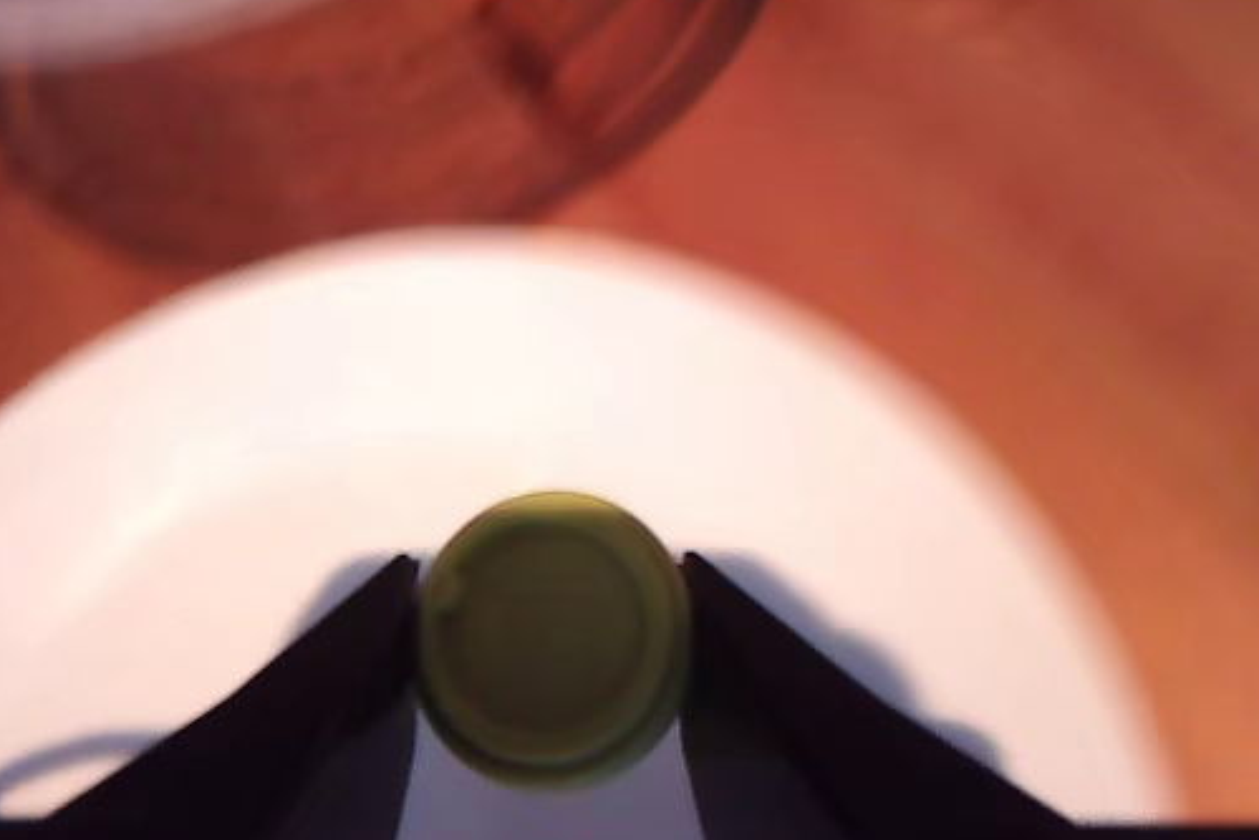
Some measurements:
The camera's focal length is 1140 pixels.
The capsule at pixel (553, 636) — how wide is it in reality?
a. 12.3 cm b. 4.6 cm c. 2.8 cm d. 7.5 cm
c
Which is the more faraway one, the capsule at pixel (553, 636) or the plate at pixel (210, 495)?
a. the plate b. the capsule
a
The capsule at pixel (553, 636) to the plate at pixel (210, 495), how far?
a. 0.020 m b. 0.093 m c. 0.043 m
b
